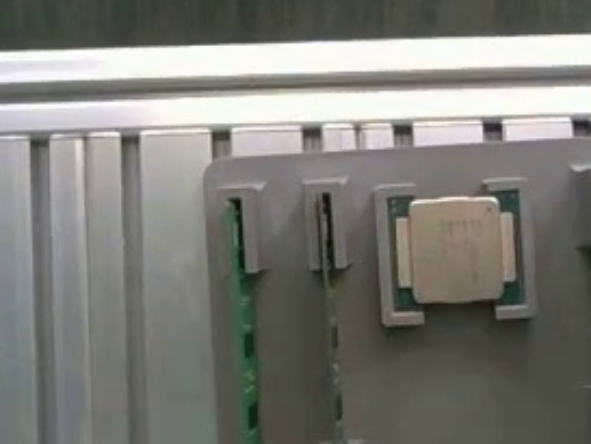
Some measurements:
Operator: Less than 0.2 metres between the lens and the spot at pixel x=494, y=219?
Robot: No
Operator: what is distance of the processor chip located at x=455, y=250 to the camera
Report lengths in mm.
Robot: 350
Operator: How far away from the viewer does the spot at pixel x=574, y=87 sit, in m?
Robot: 0.371
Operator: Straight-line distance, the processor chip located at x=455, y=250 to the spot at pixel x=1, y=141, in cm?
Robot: 20.3
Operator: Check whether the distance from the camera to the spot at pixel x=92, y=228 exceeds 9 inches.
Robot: Yes
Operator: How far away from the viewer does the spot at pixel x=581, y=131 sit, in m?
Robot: 0.371
